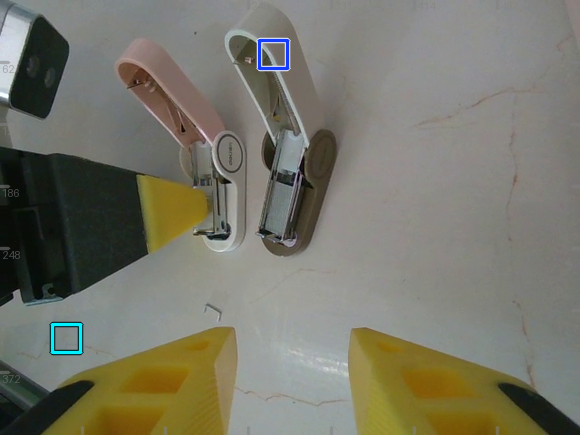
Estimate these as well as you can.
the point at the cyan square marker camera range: 297 millimeters.
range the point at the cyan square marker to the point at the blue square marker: 298 millimeters.
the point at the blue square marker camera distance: 119 millimeters.
